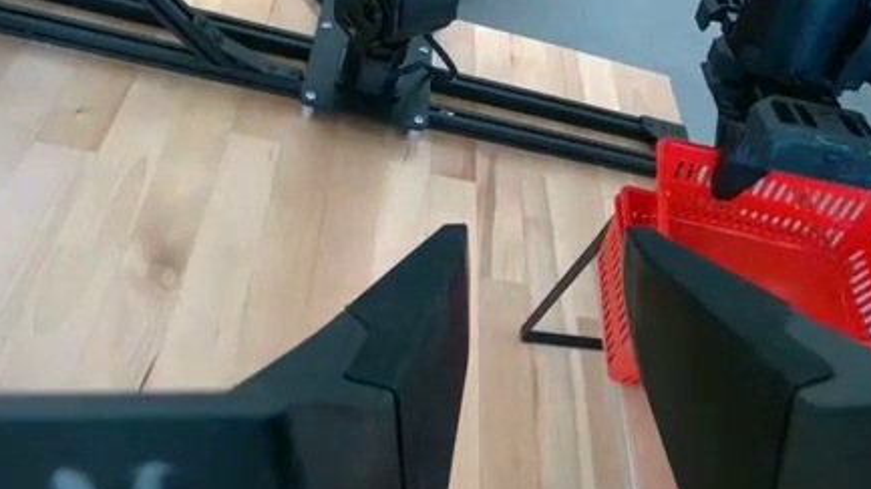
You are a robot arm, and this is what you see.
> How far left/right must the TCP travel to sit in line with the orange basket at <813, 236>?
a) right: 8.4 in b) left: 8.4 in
a)
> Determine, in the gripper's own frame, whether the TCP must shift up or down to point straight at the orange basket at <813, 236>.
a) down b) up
a)
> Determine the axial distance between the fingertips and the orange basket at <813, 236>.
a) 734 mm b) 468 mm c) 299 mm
c)
